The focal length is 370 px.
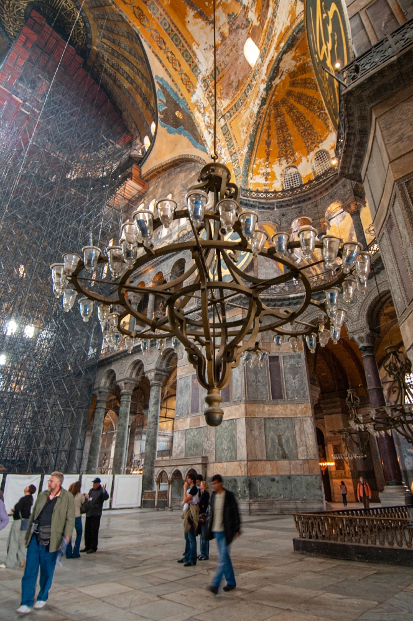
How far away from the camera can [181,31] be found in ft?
46.2

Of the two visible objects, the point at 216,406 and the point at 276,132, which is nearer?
the point at 216,406

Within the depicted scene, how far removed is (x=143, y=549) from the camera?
16.9ft

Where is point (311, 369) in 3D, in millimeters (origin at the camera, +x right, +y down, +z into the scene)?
(4111, 2305, 14633)

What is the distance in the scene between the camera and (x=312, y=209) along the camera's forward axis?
497 inches

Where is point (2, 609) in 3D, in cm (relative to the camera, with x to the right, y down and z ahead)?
(-148, 218, 272)

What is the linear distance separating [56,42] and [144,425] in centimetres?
2147

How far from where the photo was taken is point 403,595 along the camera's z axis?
9.32ft

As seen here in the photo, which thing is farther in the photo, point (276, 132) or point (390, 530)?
point (276, 132)

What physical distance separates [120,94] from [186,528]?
75.6 ft

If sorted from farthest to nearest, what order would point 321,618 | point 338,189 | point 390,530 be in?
point 338,189 > point 390,530 > point 321,618

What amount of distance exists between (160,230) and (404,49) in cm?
1342

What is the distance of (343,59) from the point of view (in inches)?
241

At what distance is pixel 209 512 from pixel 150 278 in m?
13.7

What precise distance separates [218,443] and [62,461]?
827 centimetres

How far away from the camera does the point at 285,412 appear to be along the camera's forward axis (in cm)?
1091

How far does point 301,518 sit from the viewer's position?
15.9 feet

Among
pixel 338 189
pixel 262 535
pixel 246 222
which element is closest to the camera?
pixel 246 222

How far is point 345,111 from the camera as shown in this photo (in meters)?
5.56

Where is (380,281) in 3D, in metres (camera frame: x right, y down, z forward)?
(4.76, -0.79, 10.18)

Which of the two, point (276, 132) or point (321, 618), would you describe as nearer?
point (321, 618)

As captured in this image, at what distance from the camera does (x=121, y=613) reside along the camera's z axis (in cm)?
261

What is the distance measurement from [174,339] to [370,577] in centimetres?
352
